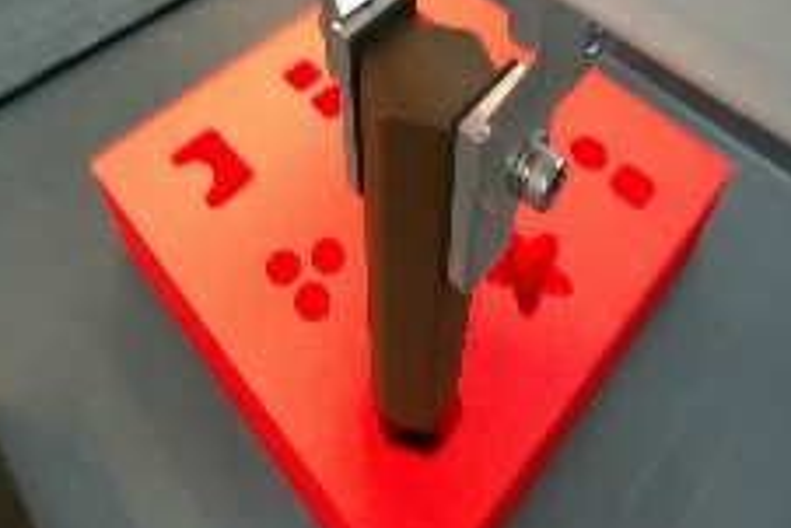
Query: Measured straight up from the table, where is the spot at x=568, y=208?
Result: around 4.9cm
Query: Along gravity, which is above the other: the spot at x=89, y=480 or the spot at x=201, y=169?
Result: the spot at x=201, y=169
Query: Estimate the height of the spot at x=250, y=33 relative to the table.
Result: around 0.0cm
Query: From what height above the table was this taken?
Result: around 23.2cm
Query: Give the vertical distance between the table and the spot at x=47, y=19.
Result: around 2.0cm
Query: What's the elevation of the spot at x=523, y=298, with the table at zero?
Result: around 4.9cm
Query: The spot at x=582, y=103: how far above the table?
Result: around 4.9cm
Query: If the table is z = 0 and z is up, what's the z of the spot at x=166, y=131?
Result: around 4.8cm
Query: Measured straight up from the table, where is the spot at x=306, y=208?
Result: around 4.9cm
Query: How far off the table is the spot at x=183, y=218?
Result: around 4.9cm
